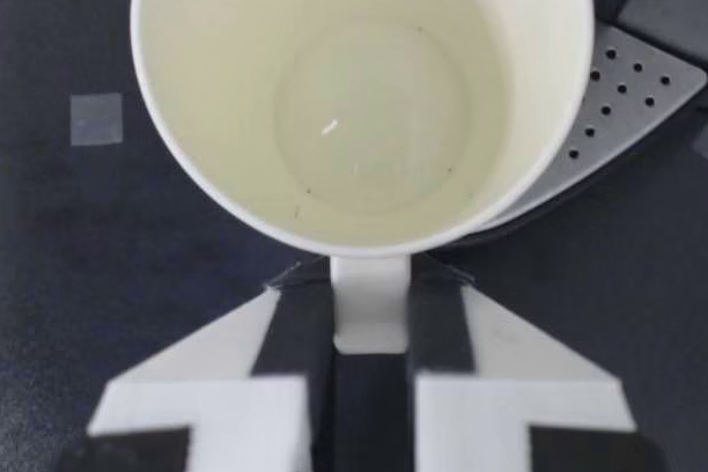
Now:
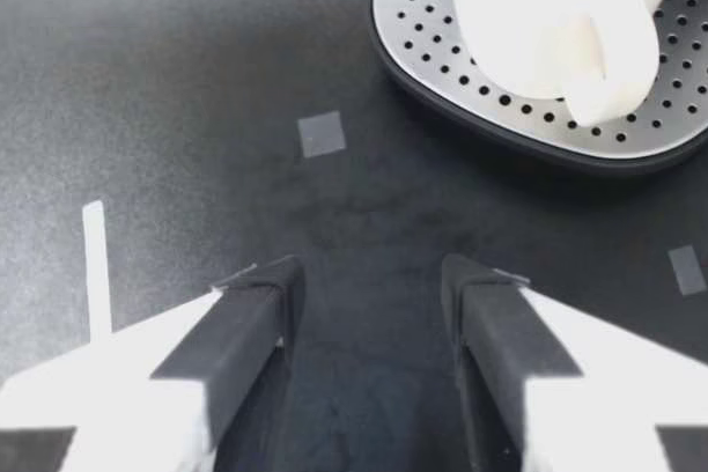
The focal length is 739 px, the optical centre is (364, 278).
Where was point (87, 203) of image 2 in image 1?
out of view
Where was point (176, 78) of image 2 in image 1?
out of view
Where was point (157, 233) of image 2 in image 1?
out of view
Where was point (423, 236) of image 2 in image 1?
[195, 269]
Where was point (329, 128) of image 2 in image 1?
[106, 114]
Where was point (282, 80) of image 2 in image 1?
[60, 41]
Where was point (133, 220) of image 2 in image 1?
out of view
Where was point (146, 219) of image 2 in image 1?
out of view
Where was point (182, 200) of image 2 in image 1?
out of view
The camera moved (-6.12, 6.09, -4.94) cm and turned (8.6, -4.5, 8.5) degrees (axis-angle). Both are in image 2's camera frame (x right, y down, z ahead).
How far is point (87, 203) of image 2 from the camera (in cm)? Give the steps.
Same point in image 1: out of view, so can't triangulate
Depth by eye: about 33.5 cm
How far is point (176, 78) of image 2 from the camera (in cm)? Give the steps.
Same point in image 1: out of view, so can't triangulate
Depth by eye: about 34.5 cm
